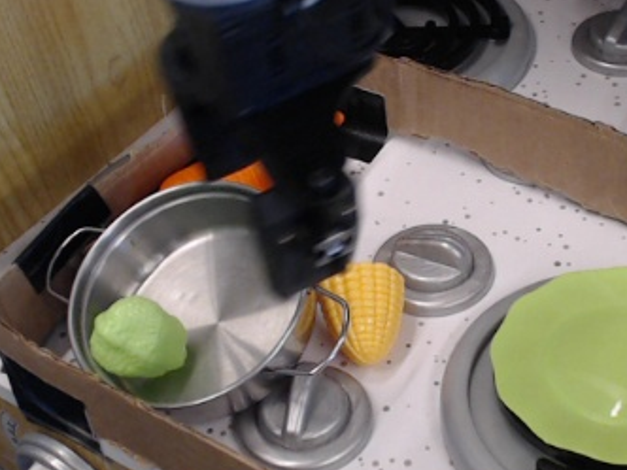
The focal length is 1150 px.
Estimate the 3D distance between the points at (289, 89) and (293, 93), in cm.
0.2
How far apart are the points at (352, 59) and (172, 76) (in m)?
0.06
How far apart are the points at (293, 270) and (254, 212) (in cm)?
3.3
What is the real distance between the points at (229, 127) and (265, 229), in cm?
7.4
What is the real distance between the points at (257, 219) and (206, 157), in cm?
7.1
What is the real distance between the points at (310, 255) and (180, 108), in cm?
6.3
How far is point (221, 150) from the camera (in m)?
0.38
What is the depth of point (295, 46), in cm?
30.3
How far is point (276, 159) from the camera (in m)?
0.30
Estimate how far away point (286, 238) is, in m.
0.32
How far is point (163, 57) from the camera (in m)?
0.35
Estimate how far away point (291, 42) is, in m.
0.30
